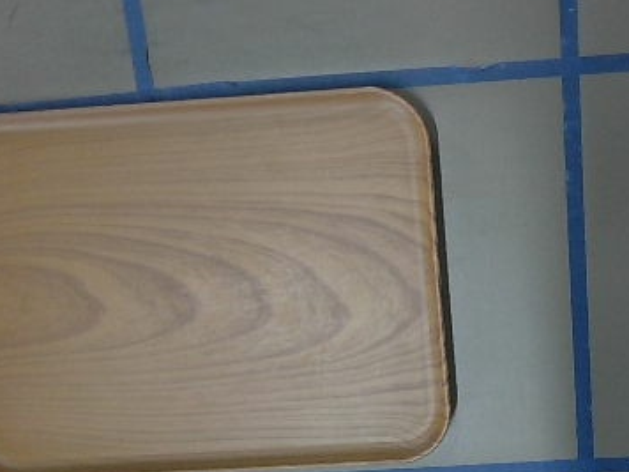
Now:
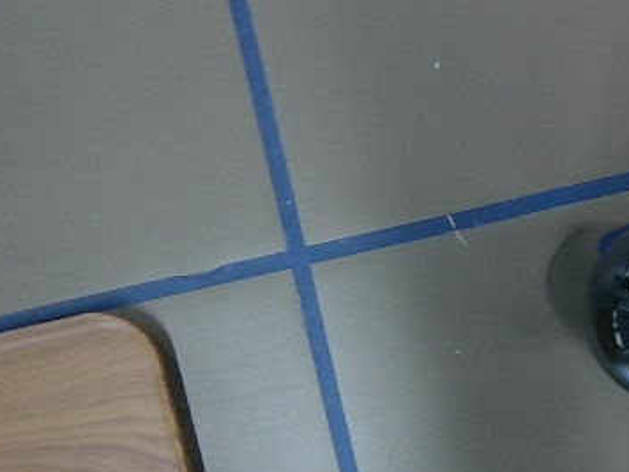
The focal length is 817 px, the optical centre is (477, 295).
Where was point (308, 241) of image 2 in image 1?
[582, 52]
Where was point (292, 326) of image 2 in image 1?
[552, 133]
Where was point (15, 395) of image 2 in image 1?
[285, 157]
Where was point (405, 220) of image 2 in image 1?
out of view
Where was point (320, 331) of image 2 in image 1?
[578, 142]
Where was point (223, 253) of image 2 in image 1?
[501, 51]
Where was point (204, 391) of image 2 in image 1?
[458, 182]
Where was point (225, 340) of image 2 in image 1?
[487, 136]
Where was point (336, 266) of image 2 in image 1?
[604, 80]
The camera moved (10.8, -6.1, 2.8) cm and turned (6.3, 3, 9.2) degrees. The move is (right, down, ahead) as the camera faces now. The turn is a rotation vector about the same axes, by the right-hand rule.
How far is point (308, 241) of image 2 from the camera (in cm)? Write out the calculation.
In image 1: (582, 52)
Lens distortion: small
With the camera's turn undone = (582, 52) rotated by (-6.3, -3, -9.2) degrees = (505, 138)
Parallax in x = 505 - 308 = 197 px
Pixels from centre = 505 - 477 = 28 px
Depth = (focal length · move right - pixels from centre · move ahead) / parallax = (817 · 10.8 - 28 · 2.8) / 197 = (8823.6 - 78.4) / 197 = 8745.2 / 197 = 44.4 cm
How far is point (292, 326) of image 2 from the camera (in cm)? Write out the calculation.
In image 1: (552, 133)
Lens distortion: small
With the camera's turn undone = (552, 133) rotated by (-6.3, -3, -9.2) degrees = (489, 218)
Parallax in x = 489 - 292 = 197 px
Pixels from centre = 489 - 477 = 12 px
Depth = (focal length · move right - pixels from centre · move ahead) / parallax = (817 · 10.8 - 12 · 2.8) / 197 = (8823.6 - 33.6) / 197 = 8790 / 197 = 44.6 cm
